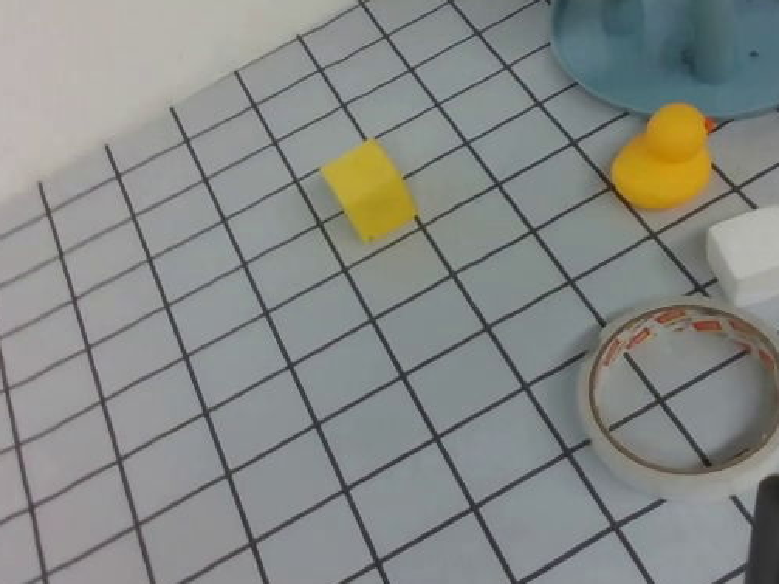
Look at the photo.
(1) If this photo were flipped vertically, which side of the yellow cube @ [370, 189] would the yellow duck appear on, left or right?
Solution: right
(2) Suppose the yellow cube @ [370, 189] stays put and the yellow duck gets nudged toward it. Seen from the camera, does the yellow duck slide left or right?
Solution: left
